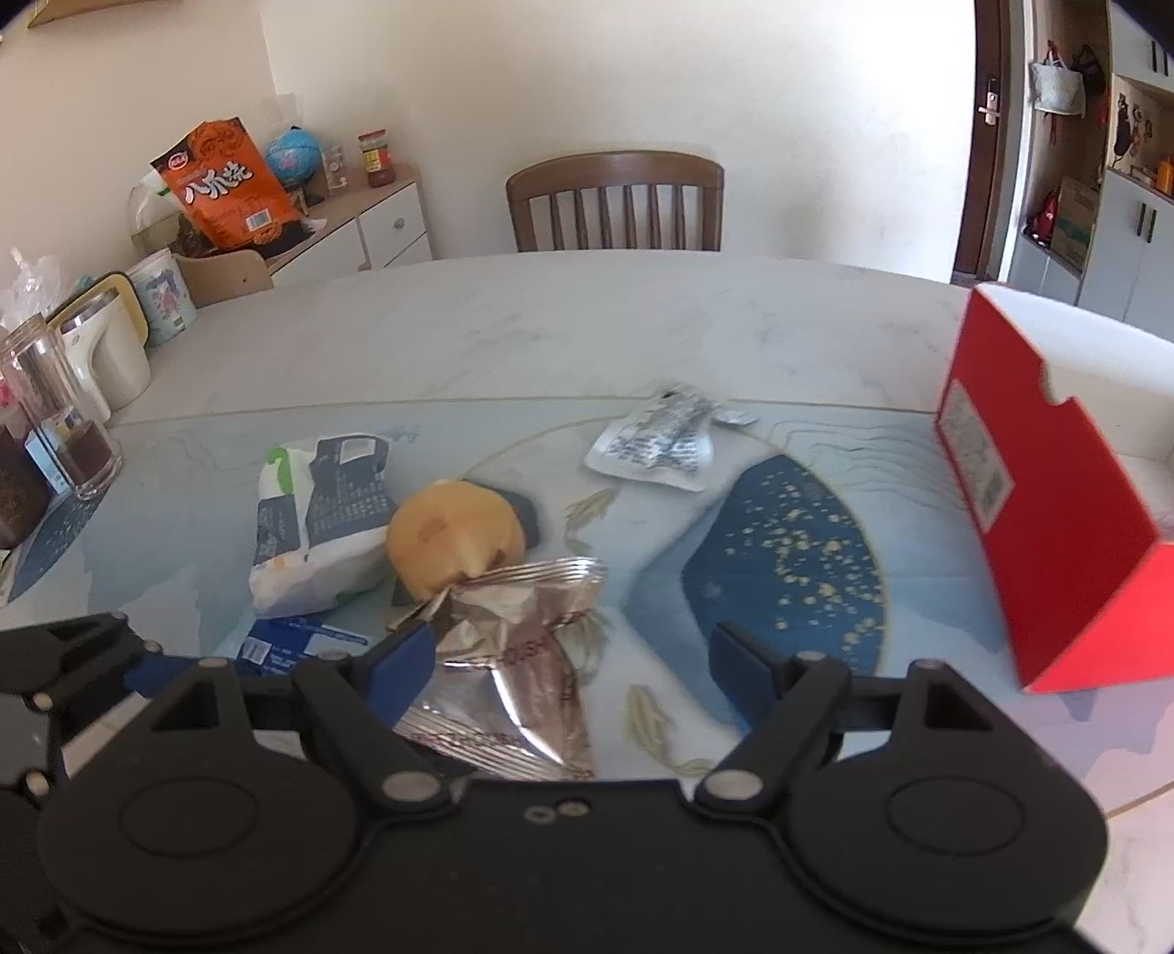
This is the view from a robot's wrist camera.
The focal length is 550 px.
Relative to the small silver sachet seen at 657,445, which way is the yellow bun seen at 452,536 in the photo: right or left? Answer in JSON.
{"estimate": "left"}
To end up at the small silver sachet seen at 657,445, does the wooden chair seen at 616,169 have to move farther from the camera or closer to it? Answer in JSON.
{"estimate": "closer"}
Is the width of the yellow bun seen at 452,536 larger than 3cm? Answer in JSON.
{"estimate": true}
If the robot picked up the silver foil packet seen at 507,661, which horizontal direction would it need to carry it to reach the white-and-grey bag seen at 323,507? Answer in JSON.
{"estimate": "left"}
